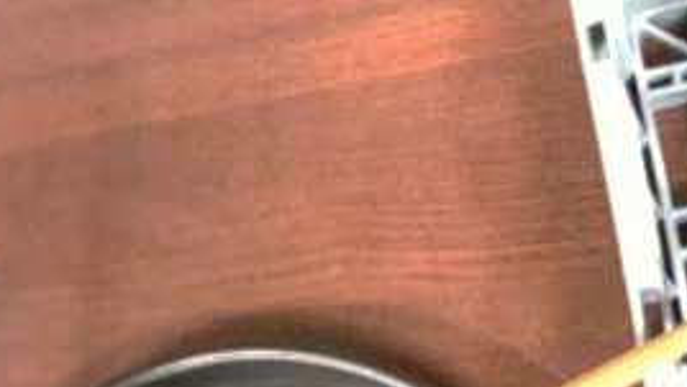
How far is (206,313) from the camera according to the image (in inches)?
16.31

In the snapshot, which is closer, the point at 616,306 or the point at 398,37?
the point at 616,306

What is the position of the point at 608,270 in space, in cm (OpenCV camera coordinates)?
(11.2, 3.2, 33.8)

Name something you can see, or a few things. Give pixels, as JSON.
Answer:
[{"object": "wooden chopstick", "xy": [667, 349]}]

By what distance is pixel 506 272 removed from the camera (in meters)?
0.356

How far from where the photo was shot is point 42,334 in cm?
45.3

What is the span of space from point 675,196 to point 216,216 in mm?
221

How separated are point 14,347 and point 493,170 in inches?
10.61

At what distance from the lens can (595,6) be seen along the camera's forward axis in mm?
261

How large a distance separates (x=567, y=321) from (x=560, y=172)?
65 millimetres

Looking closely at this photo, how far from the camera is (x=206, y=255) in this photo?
1.387 feet

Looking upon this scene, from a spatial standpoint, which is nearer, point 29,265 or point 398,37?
point 398,37

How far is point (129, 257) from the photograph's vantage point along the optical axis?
0.442 meters

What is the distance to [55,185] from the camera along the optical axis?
474 millimetres

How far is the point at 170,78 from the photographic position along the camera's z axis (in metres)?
0.459

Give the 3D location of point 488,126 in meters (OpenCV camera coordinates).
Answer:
(0.067, -0.030, 0.376)

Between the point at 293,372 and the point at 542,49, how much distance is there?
0.601 ft

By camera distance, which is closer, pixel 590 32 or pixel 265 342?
pixel 590 32
